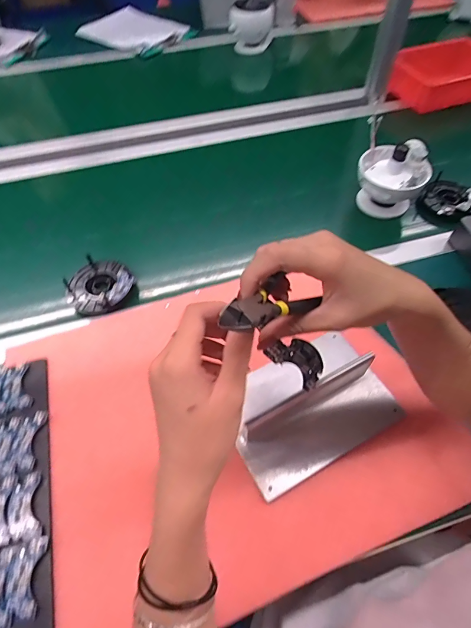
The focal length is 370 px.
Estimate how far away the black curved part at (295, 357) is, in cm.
31.6
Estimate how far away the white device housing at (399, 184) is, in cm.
67.2
